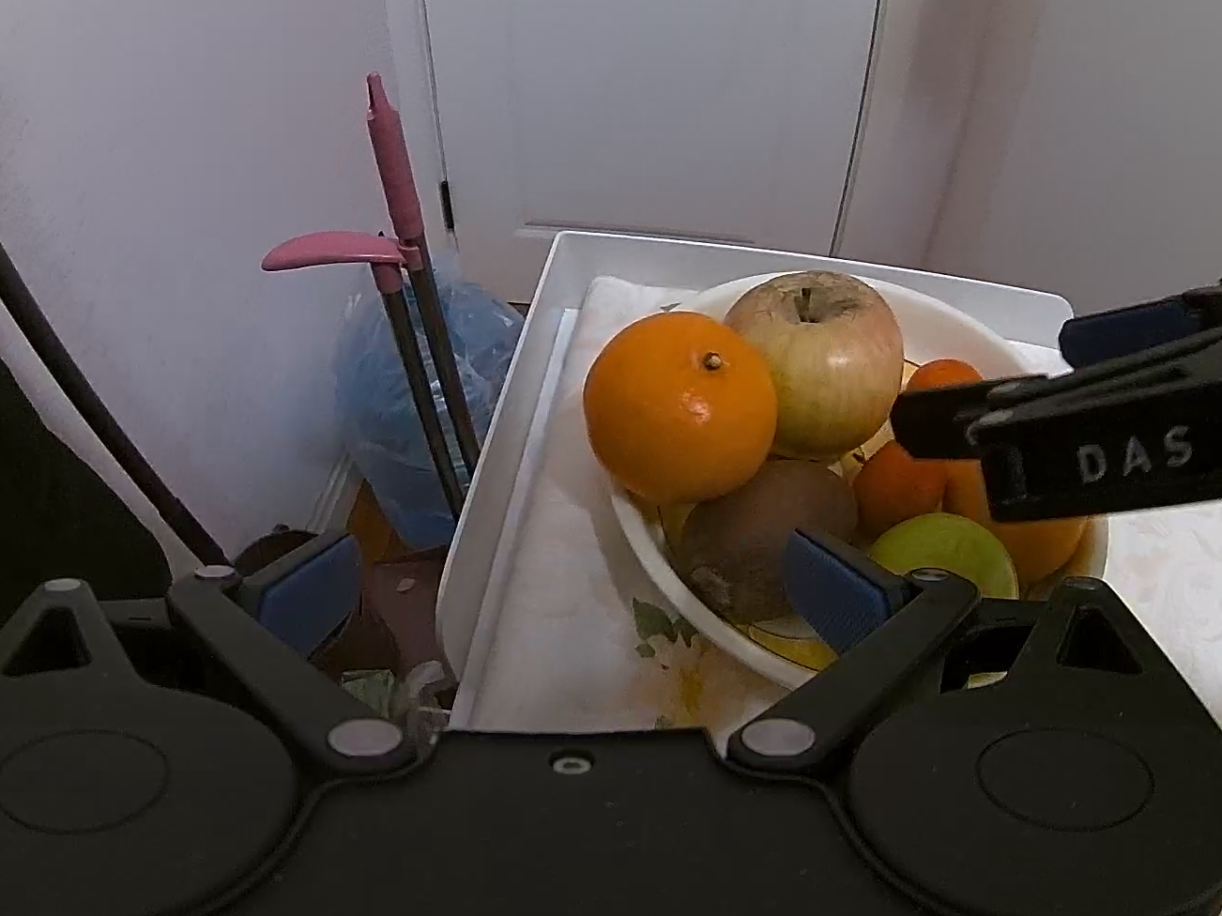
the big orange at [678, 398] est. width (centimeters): 5.8
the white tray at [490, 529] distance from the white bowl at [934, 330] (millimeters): 215
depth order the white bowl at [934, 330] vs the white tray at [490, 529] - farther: white bowl
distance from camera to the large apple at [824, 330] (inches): 9.0
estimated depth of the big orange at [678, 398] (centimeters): 19.5
